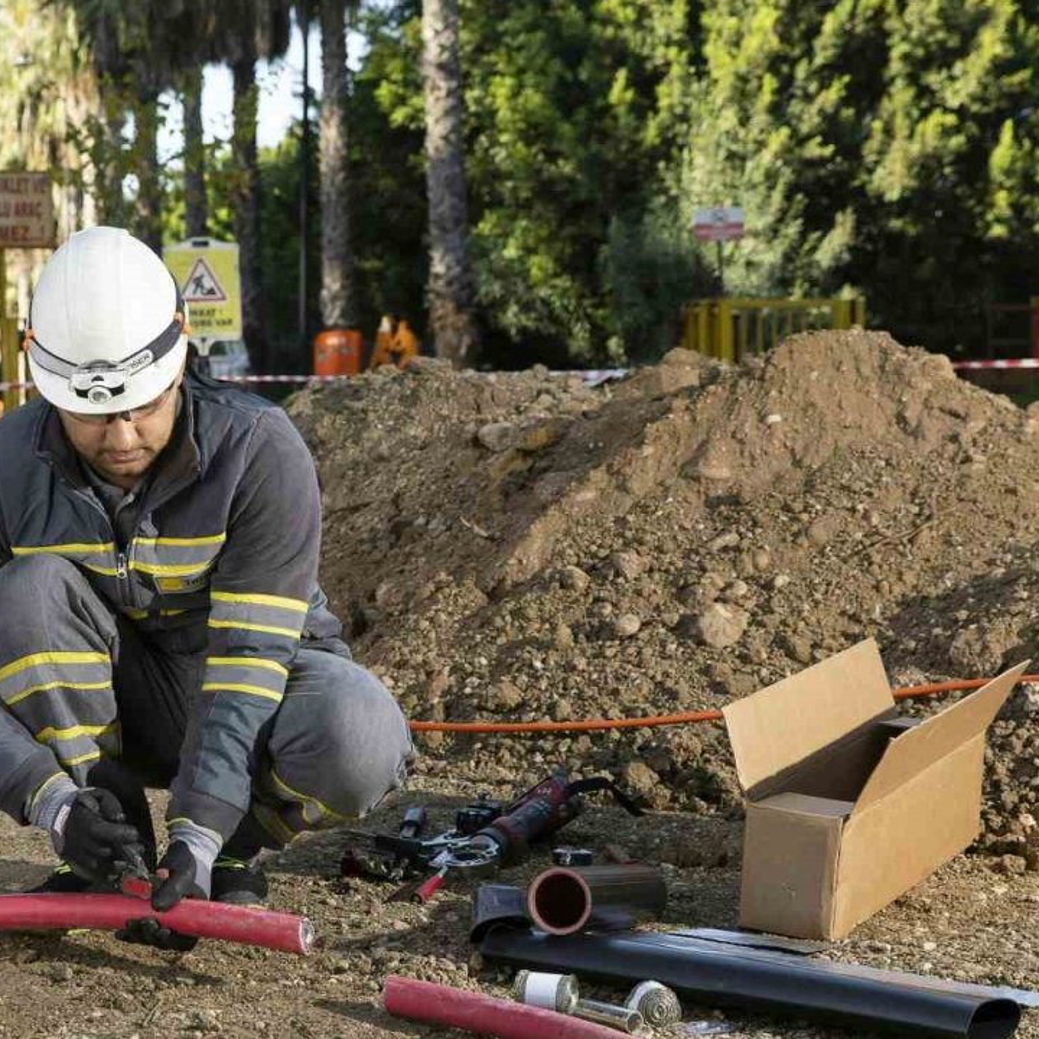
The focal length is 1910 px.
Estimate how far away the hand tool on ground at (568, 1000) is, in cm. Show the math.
Opposite edges: (514, 996), (681, 1010)
Physical span ~ 29.9 cm
Apparent span = sqrt((681 - 514)**2 + (1010 - 996)**2) = 168 px
Depth = focal length * physical span / apparent span = 1910 * 29.9 / 168 = 339.9 cm
